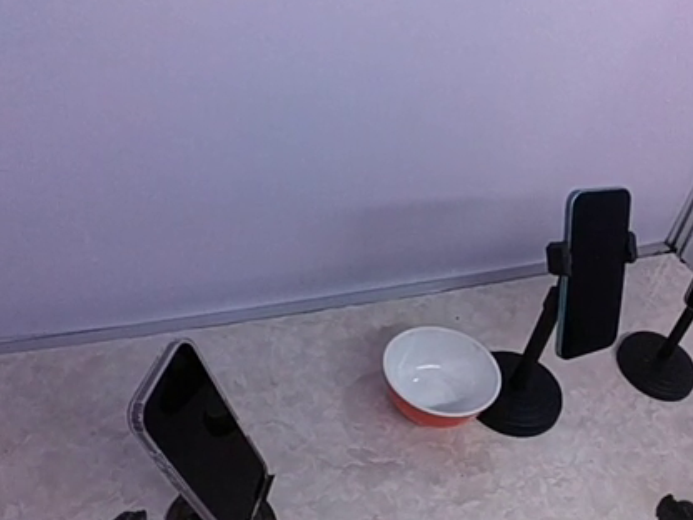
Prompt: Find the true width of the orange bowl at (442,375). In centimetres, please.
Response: 11.3cm

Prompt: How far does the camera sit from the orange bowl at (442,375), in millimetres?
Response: 604mm

